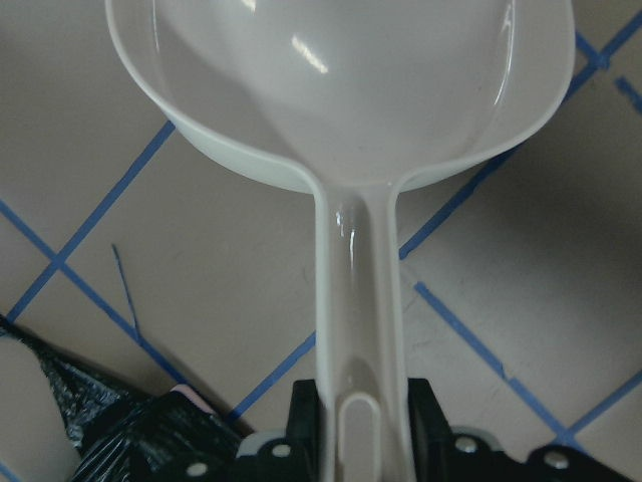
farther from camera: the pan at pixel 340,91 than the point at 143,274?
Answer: No.
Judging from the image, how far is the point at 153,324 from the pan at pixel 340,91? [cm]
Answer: About 33.0 cm.
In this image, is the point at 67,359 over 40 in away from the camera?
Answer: No.
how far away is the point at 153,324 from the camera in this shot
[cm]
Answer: About 47.2 cm.
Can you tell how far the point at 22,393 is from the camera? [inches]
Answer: About 19.3 in.
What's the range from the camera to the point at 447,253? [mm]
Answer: About 431 mm.
